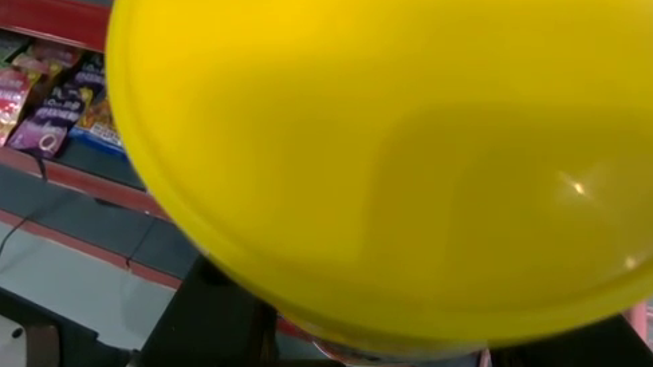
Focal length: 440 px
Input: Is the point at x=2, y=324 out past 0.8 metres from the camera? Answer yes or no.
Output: No.
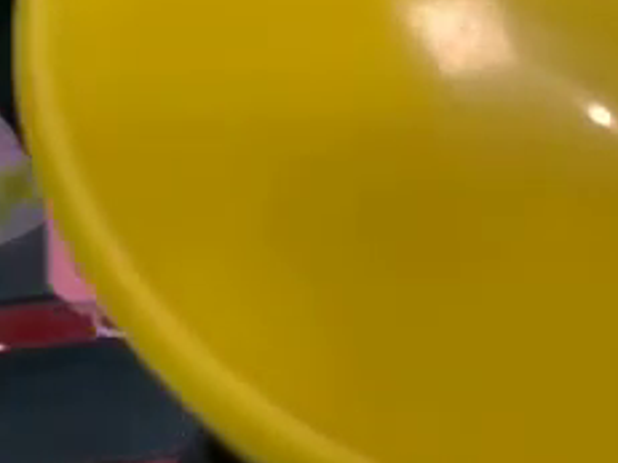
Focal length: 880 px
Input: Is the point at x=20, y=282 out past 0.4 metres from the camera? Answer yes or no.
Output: Yes.
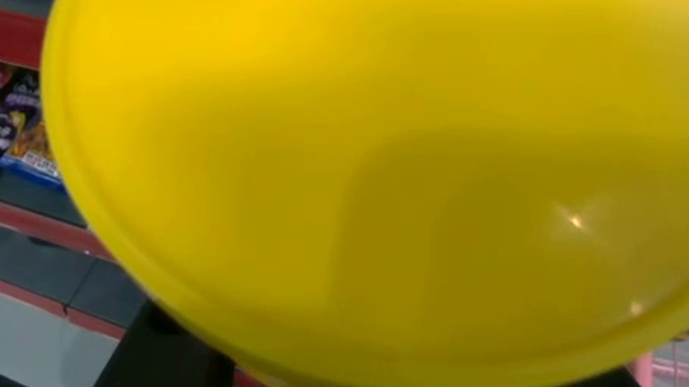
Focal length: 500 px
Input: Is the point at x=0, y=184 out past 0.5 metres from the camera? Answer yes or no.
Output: Yes.
